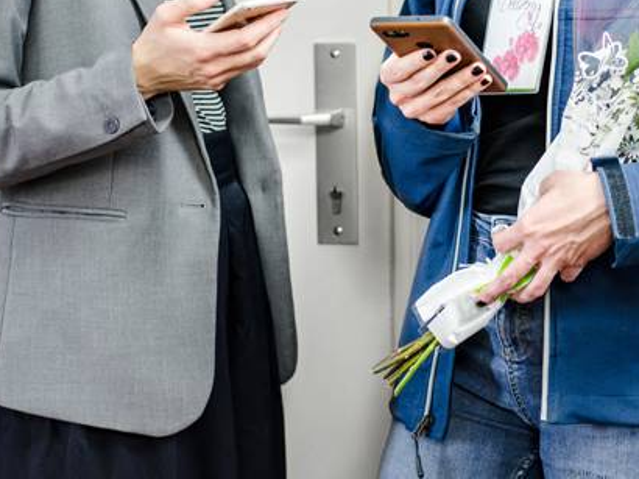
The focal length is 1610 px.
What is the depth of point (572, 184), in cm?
154.8
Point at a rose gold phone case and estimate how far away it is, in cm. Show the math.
Pixel: (435, 41)
Edge pixels: (373, 17), (505, 80)
Size in the image = sqrt((505 - 373)^2 + (80 - 17)^2) = 146 px
Physical size: about 14.3 cm
Depth = focal length * physical size / size in the image = 1610 * 14.3 / 146 = 157.7 cm
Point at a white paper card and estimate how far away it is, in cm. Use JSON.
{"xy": [522, 17], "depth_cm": 166.5}
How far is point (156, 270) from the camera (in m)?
1.701
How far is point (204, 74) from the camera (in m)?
1.643
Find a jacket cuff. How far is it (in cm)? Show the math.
Pixel: (622, 214)
Edge pixels: (608, 159), (635, 262)
Size in the image = sqrt((635 - 608)^2 + (262 - 159)^2) = 106 px
Physical size: about 10.2 cm
Depth = focal length * physical size / size in the image = 1610 * 10.2 / 106 = 154.9 cm
